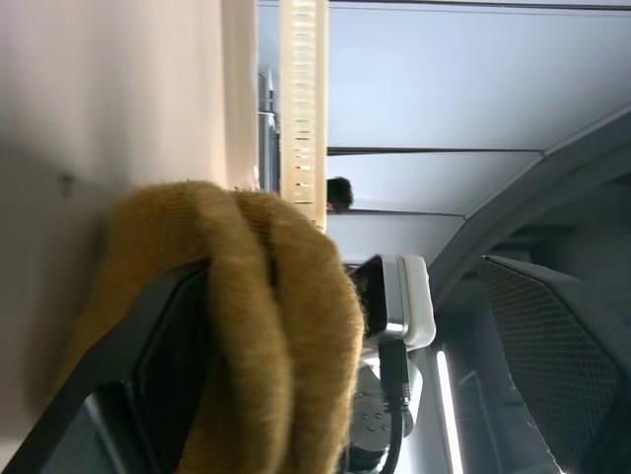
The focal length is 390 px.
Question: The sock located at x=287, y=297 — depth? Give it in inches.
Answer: Around 3.3 in.

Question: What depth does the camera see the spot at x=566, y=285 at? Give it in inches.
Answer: It's about 2.8 in away.

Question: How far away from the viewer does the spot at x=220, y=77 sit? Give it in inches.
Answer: The depth is 13.7 in.

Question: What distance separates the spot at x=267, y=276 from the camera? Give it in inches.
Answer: Somewhere near 3.3 in.

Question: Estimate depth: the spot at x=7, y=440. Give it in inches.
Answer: 3.0 in.

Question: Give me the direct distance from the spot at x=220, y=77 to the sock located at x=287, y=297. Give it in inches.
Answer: That's roughly 12.6 in.

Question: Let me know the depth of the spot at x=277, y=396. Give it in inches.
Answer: Looks like 2.8 in.

